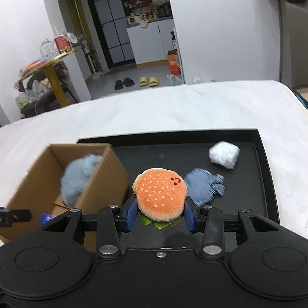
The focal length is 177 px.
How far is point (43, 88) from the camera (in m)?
1.191
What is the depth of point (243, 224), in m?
0.078
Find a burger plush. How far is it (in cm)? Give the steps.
Pixel: (159, 195)
Edge pixels: (136, 194), (187, 194)
Span in the image = 187 − 136 = 51 px
True span ≈ 3.8 cm
Depth = focal length × true span / span in the image = 177 × 3.8 / 51 = 13.2 cm
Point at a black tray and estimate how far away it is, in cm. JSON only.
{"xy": [269, 189], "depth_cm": 20.0}
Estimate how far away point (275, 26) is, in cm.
84.0
